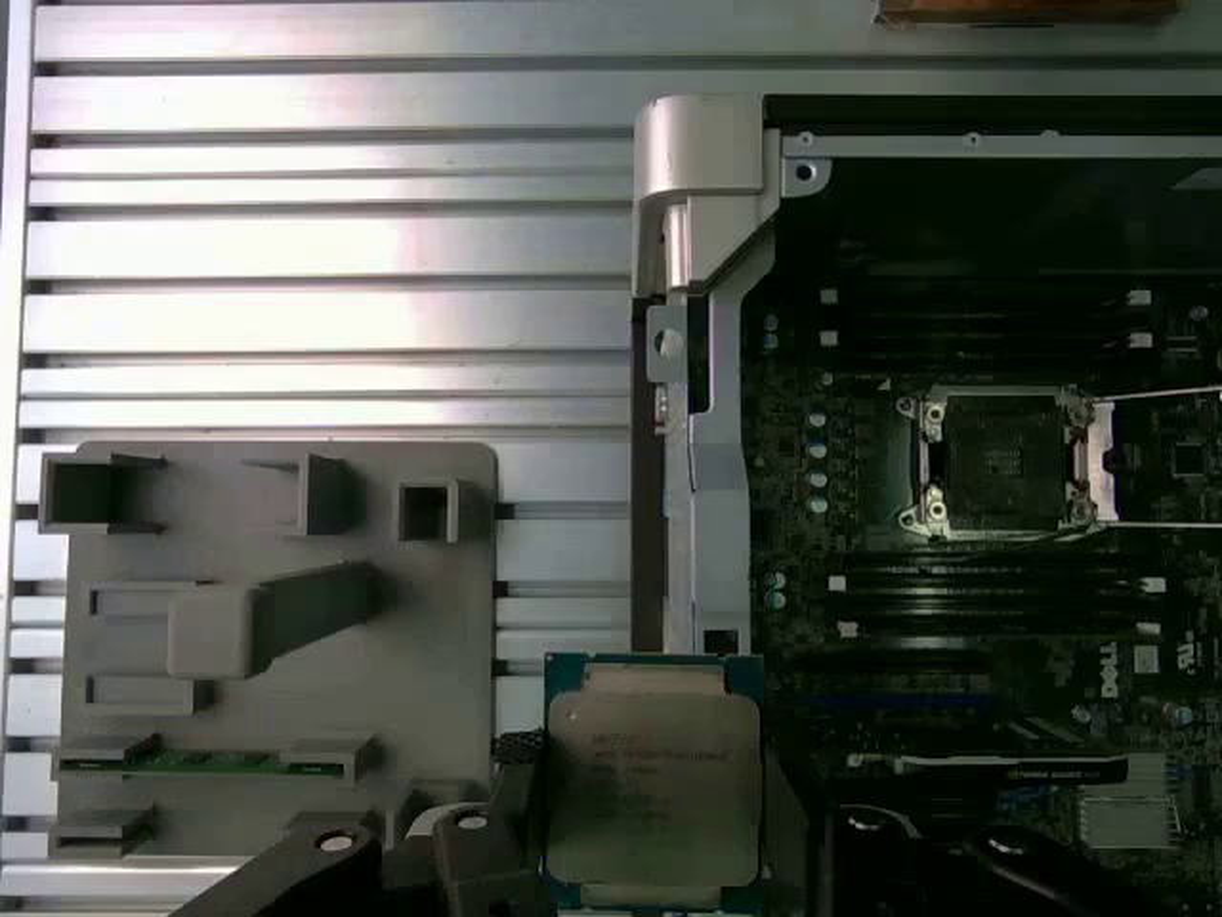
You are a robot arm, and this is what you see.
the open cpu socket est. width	9.4cm
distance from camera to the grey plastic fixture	25.6cm
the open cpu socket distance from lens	37.1cm
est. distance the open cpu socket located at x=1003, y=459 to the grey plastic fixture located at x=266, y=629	33.7cm
